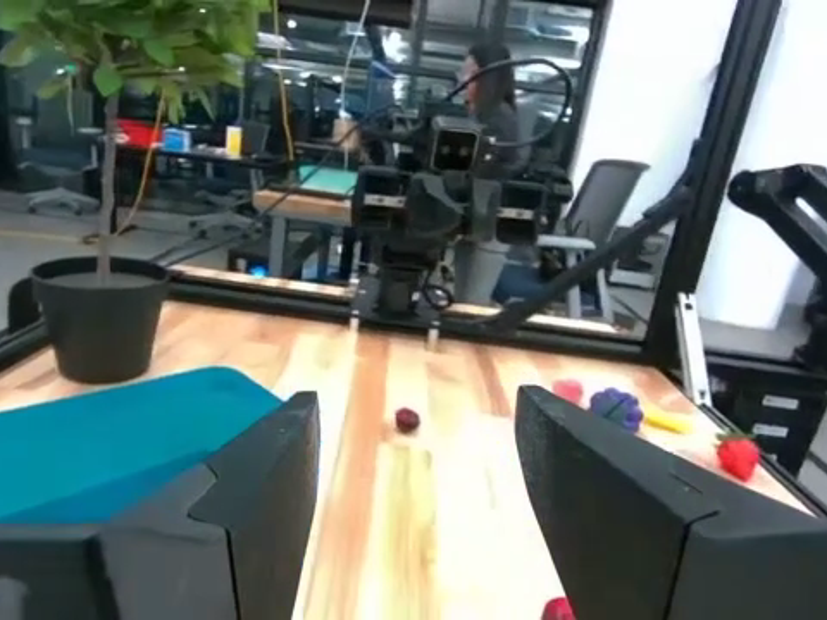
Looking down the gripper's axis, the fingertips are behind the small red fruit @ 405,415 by 36.2 centimeters.
